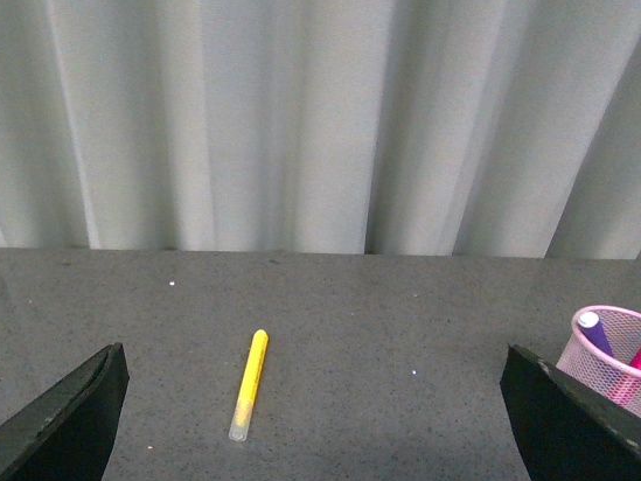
The lateral move that lines the hand up with the purple pen near (590, 323) is 271 mm right.
The depth of the purple pen near (590, 323) is 399 mm.
